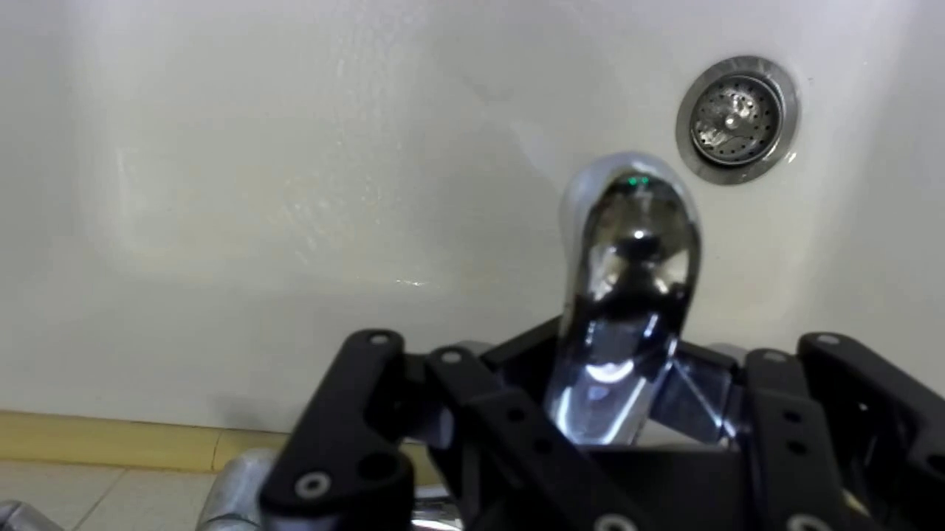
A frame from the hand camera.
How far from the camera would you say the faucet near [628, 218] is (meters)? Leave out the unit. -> 0.127
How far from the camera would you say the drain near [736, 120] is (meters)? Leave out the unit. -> 0.484
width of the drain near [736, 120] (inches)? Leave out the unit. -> 4.2
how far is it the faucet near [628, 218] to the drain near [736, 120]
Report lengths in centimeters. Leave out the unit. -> 42.4
